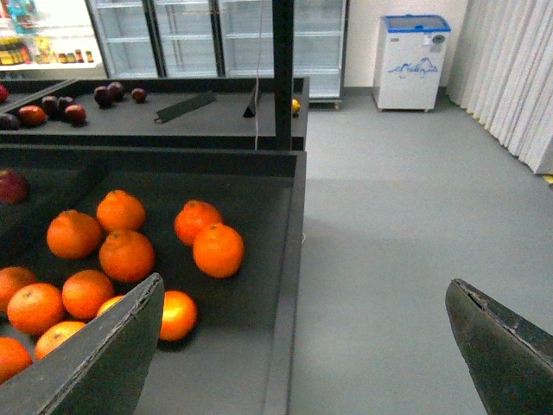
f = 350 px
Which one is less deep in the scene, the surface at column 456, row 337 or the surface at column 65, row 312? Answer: The surface at column 456, row 337
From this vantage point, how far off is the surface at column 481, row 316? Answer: Approx. 83 mm
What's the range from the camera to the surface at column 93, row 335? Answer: Approx. 72 mm
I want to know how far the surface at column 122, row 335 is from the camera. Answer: Approx. 76 mm
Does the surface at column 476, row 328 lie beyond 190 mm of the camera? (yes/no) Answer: No
